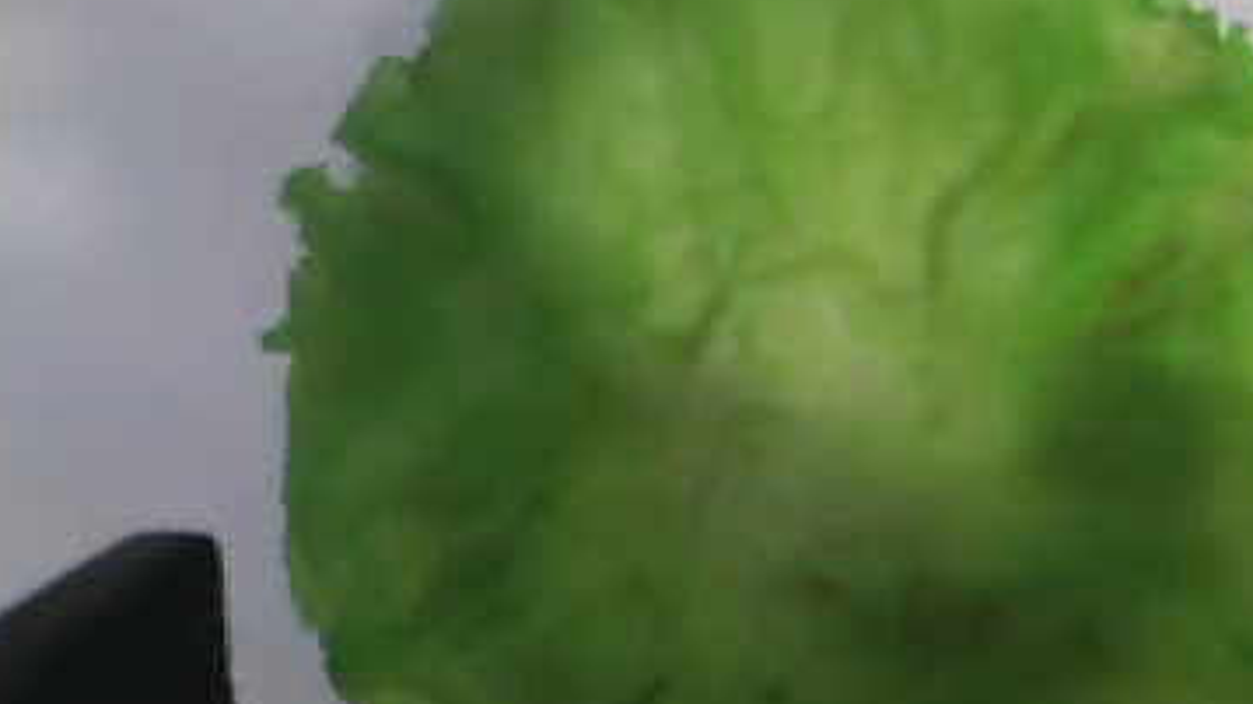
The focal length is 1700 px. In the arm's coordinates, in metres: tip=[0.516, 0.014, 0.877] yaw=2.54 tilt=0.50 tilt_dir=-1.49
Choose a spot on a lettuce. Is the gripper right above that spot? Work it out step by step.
Lettuce: pixel (841, 380)
Spot straight below the gripper: (997, 551)
Gap right in the image ≈ -0.016 m
Gap up in the image ≈ 0.016 m
Image right, in the arm's axes = (cos(yaw), sin(yaw)) = (cos(2.54), sin(2.54)) = (-0.824, 0.566)
Image up, in the arm's axes = (-sin(yaw), cos(yaw)) = (-0.566, -0.824)
Move = gap right * image right + gap up * image up = -0.016 * (-0.824, 0.566) + 0.016 * (-0.566, -0.824) = (0.004, -0.022) m
Goal = tip + move = (0.516, 0.014) + (0.004, -0.022) = (0.520, -0.008) m
Distance to move = sqrt(0.004^2 + (-0.022)^2) = 0.022 m
Lined up (within 0.02 m)? 0.022 >= 0.02, so no
